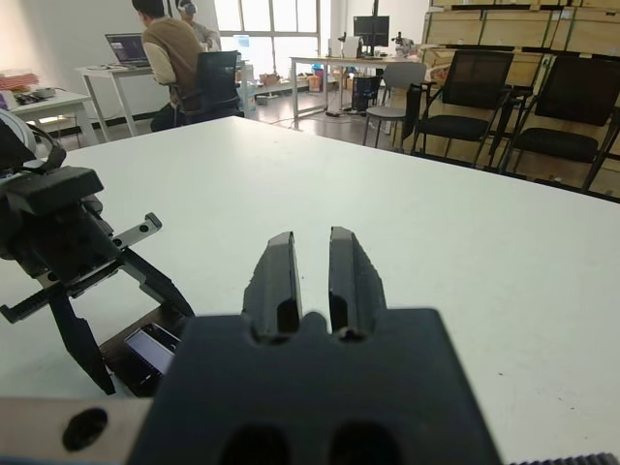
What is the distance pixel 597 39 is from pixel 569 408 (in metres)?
2.471

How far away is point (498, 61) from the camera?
193.8 centimetres

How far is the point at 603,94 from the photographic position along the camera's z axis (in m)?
1.608

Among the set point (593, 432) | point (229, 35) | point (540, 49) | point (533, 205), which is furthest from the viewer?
point (229, 35)

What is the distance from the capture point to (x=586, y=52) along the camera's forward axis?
1.677m

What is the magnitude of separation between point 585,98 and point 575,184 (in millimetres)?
518

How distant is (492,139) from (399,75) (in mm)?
902

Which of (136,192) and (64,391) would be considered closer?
(64,391)

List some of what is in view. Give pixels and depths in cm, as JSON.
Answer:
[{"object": "seated person", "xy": [171, 53], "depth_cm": 171.7}]

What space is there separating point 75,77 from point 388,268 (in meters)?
3.911

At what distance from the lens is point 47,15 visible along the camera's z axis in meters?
2.431

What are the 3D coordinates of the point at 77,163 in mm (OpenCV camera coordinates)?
(-477, -168, 559)

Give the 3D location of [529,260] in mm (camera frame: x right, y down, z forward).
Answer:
(227, 13, 311)

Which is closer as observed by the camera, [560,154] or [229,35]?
[560,154]

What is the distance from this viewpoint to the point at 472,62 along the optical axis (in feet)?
6.694

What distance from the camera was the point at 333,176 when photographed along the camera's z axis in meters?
0.505

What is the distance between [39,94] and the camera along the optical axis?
3.758ft

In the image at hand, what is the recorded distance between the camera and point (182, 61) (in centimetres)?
176.0
